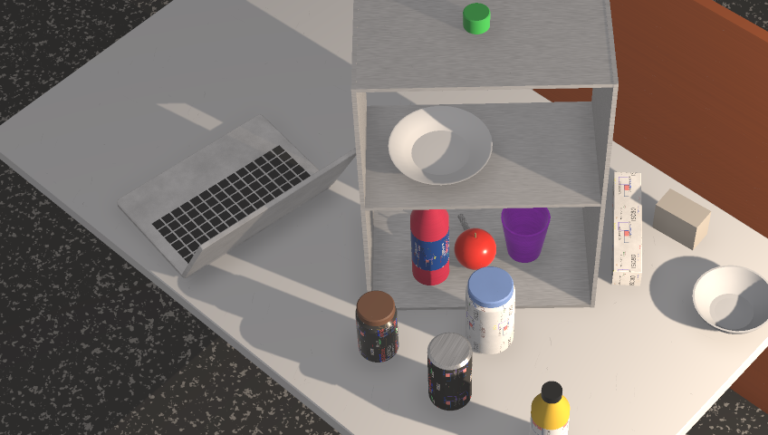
camera-to-pixel 763,365 minus camera-to-block near 681,219? (in m)
0.57

Need depth of the cup near 525,232 from the camera. (in m)
2.68

Q: distance between the jar near 377,326 and the cup near 525,232? (in m)
0.34

What is the true 3D distance from the bottle near 430,246 to the block near 681,219? (in m)
0.41

I'm trying to figure out if pixel 114,263 or the jar near 377,326 is closer to the camera. Which?
jar near 377,326

Is pixel 444,169 in front of pixel 139,355, as seen from the camera? Answer yes or no.
yes

Estimate how far from the lens the bottle near 430,246 is. (in m)
2.55

